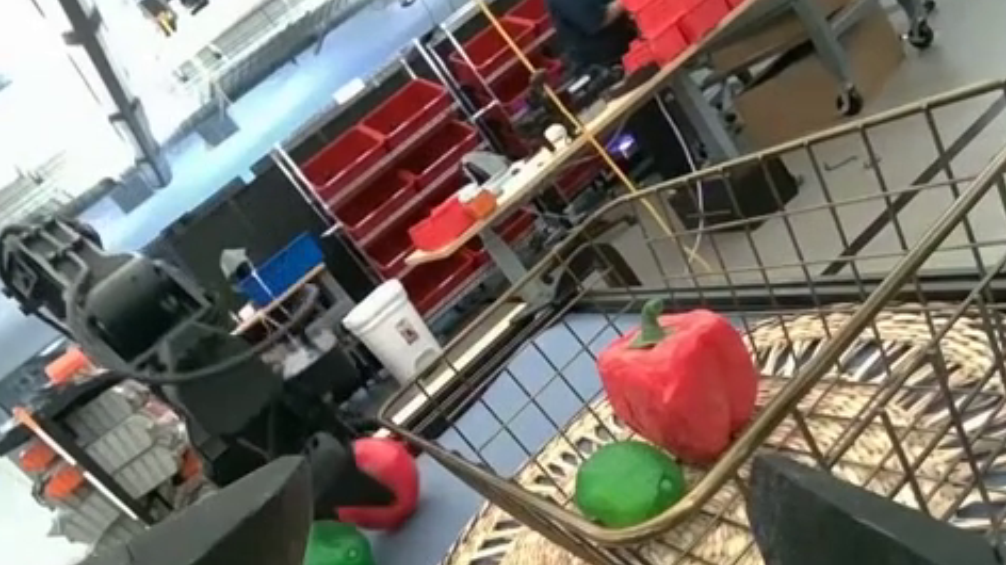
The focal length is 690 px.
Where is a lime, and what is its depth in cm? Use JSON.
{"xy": [629, 485], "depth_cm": 33.7}
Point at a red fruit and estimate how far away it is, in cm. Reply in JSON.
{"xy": [676, 382], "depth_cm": 35.5}
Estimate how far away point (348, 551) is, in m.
0.526
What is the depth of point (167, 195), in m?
4.541
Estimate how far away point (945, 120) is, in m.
2.455
